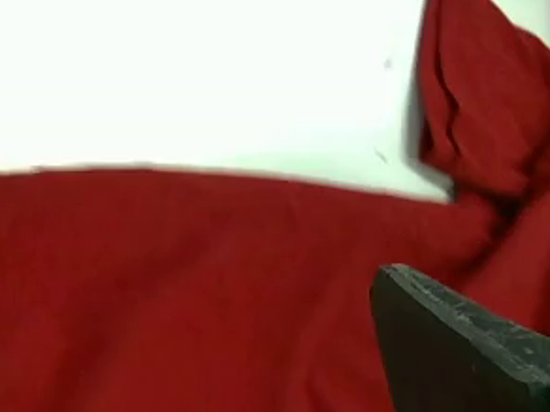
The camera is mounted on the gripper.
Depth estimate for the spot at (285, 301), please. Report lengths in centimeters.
30.5
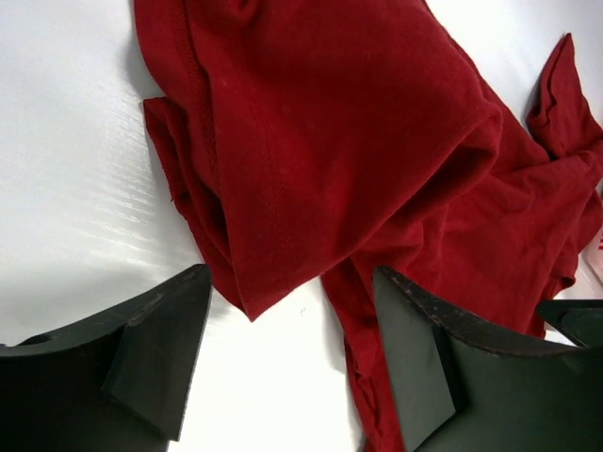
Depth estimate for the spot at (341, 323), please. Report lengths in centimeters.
23.5
